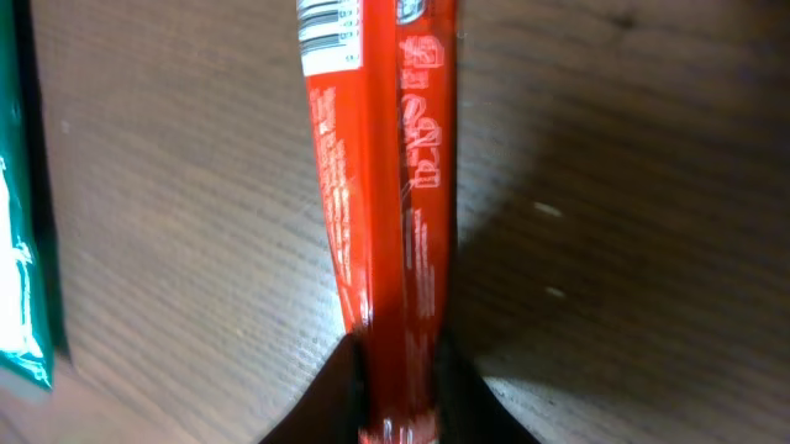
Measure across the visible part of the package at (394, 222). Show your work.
Actual span ≈ 2.6 cm
Endpoints: (326, 222), (453, 222)
Apparent span = 453 - 326 = 127 px
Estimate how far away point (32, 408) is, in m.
0.177
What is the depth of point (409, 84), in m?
0.074
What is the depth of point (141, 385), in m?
0.144
